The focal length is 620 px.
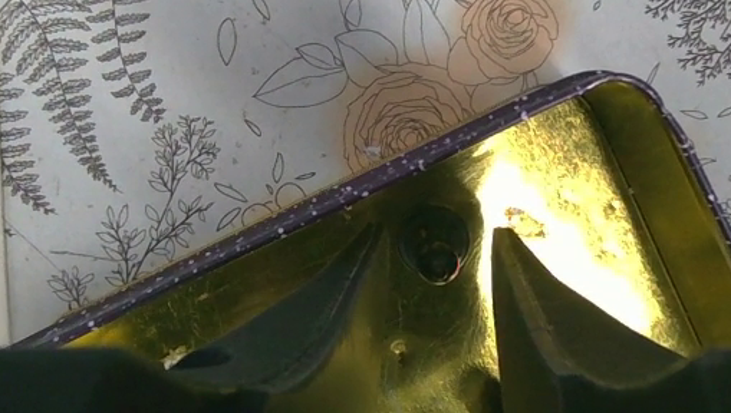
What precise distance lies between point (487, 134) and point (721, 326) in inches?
3.25

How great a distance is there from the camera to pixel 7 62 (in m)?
0.176

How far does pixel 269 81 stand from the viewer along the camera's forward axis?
173 mm

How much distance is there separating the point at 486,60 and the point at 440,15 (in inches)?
0.71

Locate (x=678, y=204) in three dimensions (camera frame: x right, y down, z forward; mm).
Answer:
(71, 0, 132)

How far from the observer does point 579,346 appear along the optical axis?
0.077 meters

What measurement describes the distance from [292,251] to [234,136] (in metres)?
0.035

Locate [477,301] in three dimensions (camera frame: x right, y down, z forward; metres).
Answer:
(0.032, 0.027, 0.173)

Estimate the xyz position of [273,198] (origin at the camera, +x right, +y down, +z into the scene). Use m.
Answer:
(-0.025, -0.002, 0.177)

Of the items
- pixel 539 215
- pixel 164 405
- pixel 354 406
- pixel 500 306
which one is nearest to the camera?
pixel 164 405

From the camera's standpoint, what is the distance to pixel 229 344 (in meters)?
0.084

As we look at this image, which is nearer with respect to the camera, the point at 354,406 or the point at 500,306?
the point at 354,406

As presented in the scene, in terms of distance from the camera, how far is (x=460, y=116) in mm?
171

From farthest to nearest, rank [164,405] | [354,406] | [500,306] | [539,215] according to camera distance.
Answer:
[539,215]
[500,306]
[354,406]
[164,405]

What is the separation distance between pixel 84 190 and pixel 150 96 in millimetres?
31

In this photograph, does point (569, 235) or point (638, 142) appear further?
point (569, 235)

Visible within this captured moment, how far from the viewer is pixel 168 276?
130 mm

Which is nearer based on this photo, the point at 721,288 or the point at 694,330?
the point at 721,288

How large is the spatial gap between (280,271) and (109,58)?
0.242 feet

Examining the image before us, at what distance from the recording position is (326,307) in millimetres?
96

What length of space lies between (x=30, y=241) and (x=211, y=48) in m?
0.072

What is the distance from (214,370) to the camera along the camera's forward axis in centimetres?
7.1

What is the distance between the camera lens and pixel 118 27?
17.3cm
